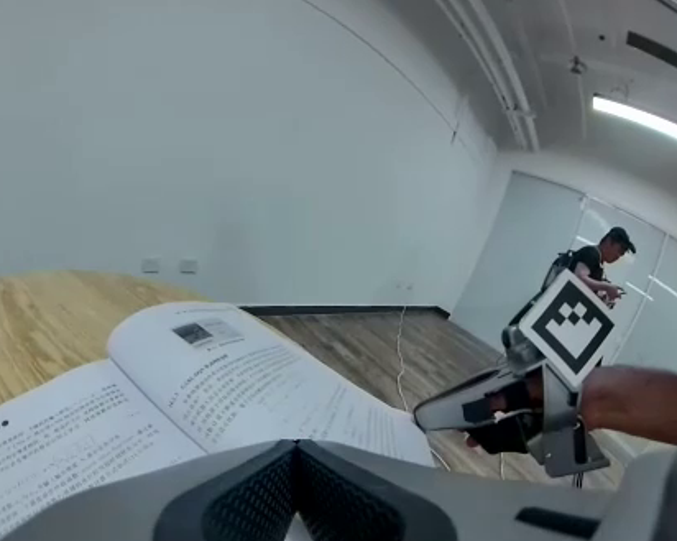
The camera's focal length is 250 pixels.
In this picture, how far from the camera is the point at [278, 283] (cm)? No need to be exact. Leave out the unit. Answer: 182
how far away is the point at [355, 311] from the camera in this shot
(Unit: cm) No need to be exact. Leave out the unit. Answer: 253
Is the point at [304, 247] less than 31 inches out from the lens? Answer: no
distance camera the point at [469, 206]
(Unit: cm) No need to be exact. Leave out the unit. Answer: 327
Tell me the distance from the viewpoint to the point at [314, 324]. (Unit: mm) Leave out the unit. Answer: 2018
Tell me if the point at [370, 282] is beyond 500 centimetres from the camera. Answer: no
